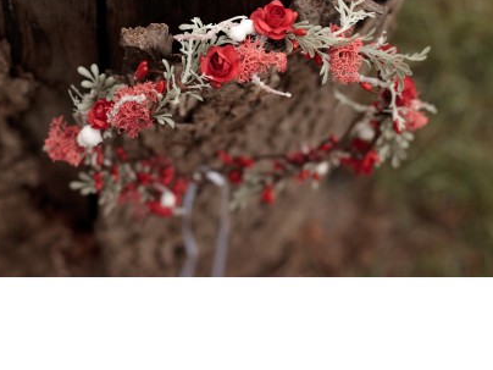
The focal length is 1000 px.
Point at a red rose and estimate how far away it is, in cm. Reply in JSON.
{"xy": [273, 20], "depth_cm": 51.9}
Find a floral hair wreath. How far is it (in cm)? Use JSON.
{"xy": [242, 66], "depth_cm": 52.0}
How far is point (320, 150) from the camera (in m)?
0.663
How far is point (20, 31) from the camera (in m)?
0.582
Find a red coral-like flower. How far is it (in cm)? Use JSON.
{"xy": [133, 109], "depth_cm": 53.0}
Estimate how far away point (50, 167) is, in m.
0.689
